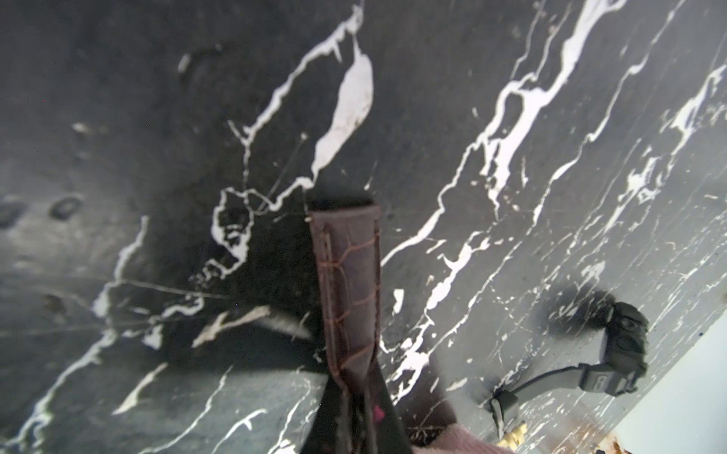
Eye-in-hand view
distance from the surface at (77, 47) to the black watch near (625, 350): 308 millimetres
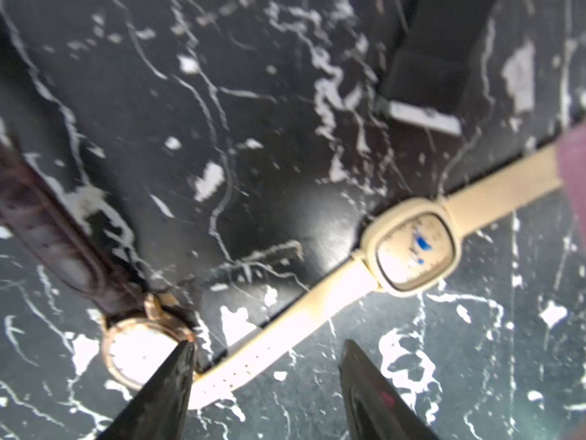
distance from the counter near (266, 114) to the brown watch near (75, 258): 87 millimetres
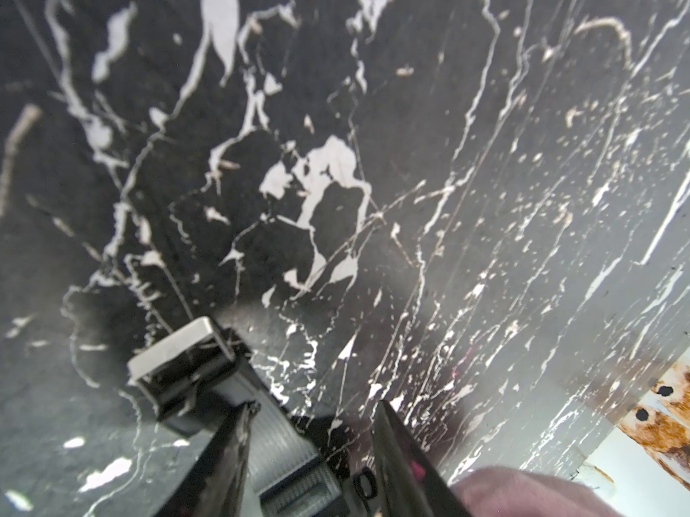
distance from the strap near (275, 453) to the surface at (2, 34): 118 millimetres
